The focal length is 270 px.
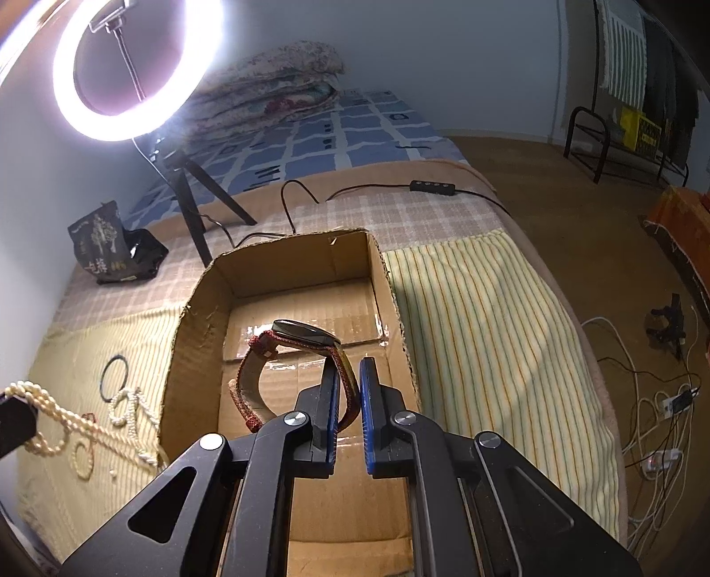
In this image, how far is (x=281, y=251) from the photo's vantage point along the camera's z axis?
0.255 metres

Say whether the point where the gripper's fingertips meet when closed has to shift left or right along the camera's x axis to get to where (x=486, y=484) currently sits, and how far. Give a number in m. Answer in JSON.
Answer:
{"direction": "right", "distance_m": 0.033}

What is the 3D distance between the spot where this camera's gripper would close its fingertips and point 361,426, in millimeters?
86

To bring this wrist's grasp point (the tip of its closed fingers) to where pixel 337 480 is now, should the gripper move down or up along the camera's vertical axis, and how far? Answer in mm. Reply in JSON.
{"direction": "down", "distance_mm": 96}

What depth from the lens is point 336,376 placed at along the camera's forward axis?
0.349 feet

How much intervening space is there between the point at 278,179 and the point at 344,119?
1.481 feet

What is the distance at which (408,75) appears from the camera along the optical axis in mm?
1101

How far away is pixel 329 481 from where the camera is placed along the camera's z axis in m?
0.164

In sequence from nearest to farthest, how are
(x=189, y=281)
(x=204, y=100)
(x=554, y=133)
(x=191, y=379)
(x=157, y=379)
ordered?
1. (x=191, y=379)
2. (x=157, y=379)
3. (x=189, y=281)
4. (x=204, y=100)
5. (x=554, y=133)

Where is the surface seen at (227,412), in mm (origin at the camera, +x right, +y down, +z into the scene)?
(-107, 103, 209)

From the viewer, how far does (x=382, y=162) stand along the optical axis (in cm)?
47.0

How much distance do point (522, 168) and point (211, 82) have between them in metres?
1.437

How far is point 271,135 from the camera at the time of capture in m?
0.790

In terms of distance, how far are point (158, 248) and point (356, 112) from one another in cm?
81.0

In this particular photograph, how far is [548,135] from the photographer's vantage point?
4.086 ft

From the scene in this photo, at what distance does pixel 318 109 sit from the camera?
0.867 meters

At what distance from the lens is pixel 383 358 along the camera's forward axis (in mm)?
222

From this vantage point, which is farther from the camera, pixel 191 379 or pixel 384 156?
pixel 384 156

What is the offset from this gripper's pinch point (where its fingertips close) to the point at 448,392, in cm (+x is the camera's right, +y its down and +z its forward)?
(7.7, 4.0, 6.7)

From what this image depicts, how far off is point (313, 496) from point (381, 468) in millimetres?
137

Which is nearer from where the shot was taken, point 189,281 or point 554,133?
point 189,281

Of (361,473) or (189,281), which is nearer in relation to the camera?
(361,473)

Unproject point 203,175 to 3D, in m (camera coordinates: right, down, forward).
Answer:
(-0.204, -0.168, 0.319)

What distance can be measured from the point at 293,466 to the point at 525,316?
241 millimetres

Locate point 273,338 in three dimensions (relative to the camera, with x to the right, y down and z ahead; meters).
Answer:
(-0.034, 0.020, 0.120)

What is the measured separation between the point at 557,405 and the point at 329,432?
20.7 cm

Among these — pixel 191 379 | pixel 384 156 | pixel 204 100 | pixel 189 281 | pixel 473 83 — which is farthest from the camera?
pixel 473 83
